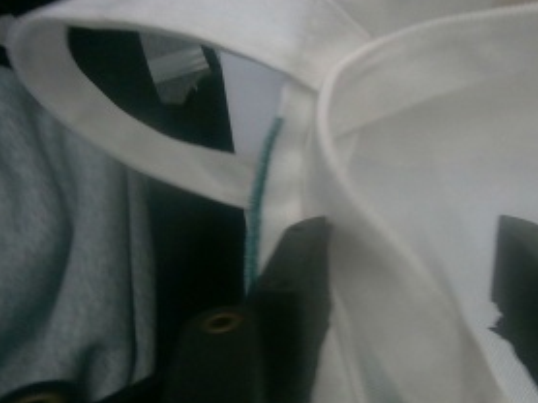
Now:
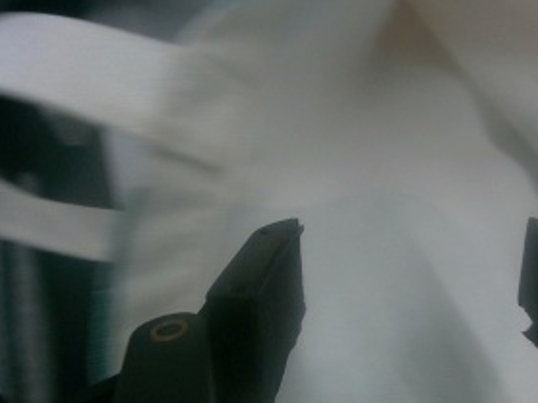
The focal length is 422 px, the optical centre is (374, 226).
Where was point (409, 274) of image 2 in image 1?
hidden
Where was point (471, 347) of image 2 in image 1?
out of view
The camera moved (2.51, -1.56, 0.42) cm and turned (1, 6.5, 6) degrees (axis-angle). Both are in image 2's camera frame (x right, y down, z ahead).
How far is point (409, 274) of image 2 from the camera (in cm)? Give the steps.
In image 1: hidden, so can't triangulate
Depth by eye ≈ 17.3 cm
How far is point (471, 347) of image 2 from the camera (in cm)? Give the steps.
In image 1: out of view, so can't triangulate
Depth by eye ≈ 15.9 cm
